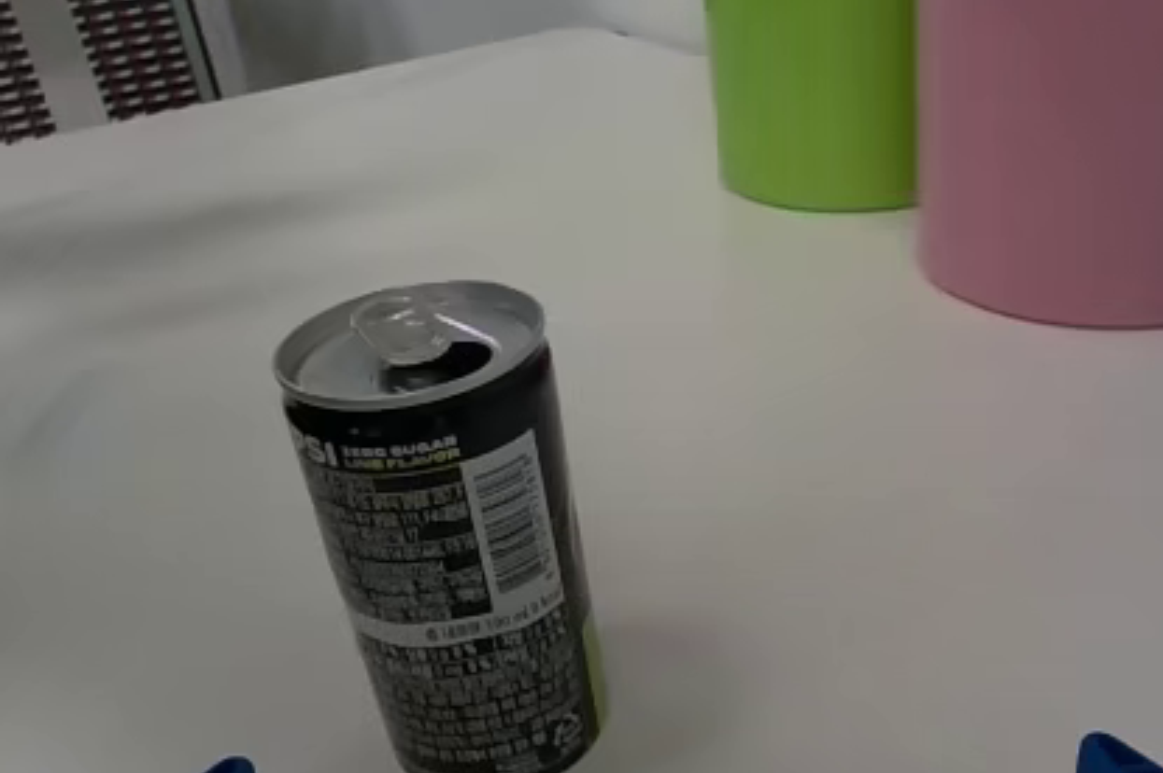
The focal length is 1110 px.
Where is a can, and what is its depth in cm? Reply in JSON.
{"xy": [435, 474], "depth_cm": 19.9}
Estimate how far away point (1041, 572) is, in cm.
29.5
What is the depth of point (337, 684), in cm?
28.4
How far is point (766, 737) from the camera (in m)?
0.255
